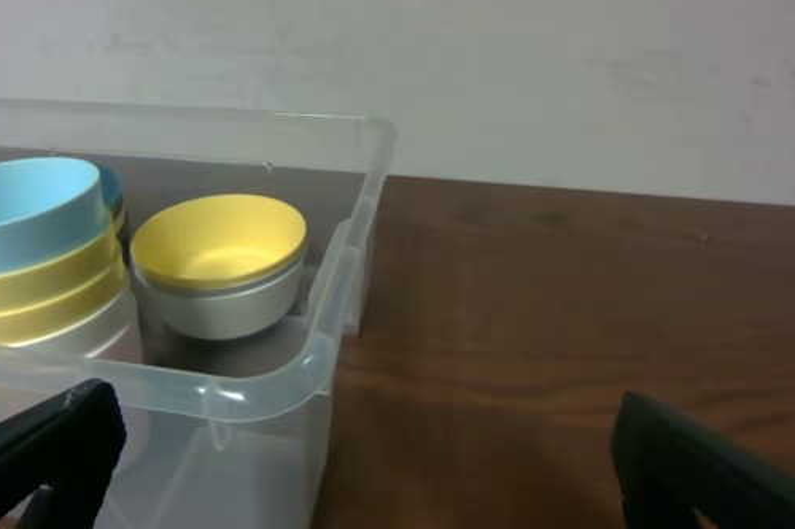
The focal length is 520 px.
TCP to the container at (224, 471) along tool axis (inches): 2.8
claw alignment to the container at (224, 471) (inches; positive means right and down): -2.0, 3.6
L/R of the yellow bowl at (5, 291) w.r.t. gripper: left
